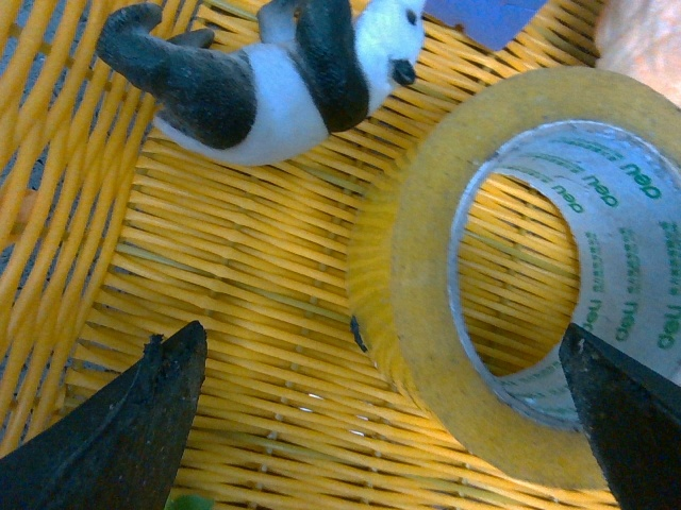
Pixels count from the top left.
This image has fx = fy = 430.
What is the forward (approach-axis) distance from the jaw tips to the yellow woven tray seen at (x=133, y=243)?
0.037 m

Is my hand nearer to the purple block or to the tape?
the tape

Does the hand's line of travel pass the yellow woven tray at a distance of 0.03 m or less? Return a boolean.
false

